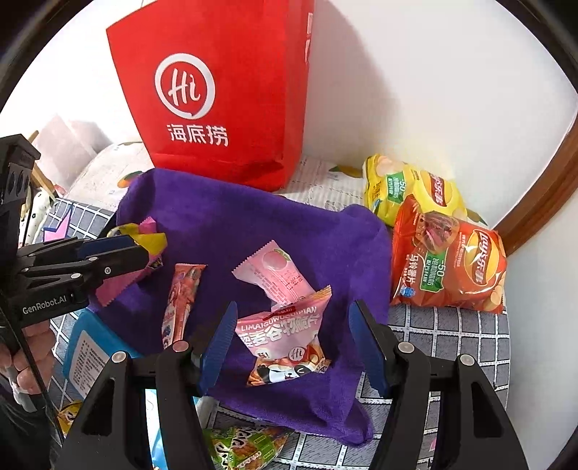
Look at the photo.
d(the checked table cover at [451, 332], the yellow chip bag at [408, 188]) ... 19 cm.
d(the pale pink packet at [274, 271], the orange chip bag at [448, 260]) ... 19 cm.
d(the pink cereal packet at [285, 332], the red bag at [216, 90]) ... 23 cm.
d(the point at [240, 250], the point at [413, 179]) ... 23 cm.
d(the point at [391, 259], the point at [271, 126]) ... 18 cm.
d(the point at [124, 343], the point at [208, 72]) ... 26 cm.
